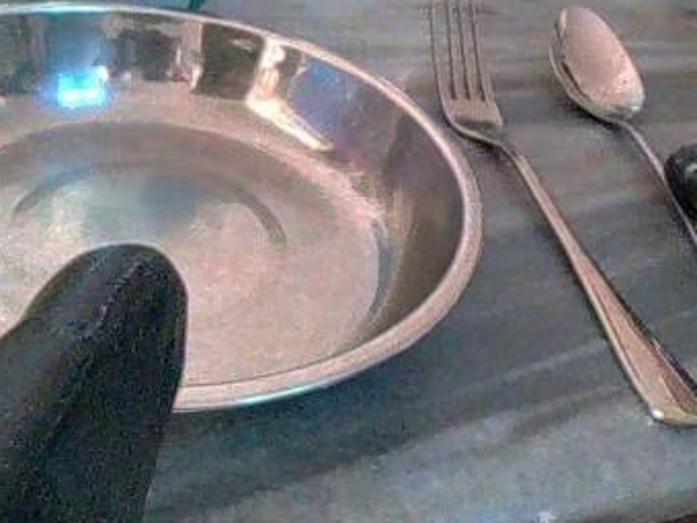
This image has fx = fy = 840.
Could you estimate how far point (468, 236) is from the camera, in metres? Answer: 0.202 metres.
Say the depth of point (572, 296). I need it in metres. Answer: 0.240 metres.
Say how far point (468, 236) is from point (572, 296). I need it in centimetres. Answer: 5.6 centimetres.
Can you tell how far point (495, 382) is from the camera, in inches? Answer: 8.2 inches.
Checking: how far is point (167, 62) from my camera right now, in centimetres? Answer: 26.0 centimetres.
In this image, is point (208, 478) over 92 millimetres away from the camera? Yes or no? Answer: Yes.
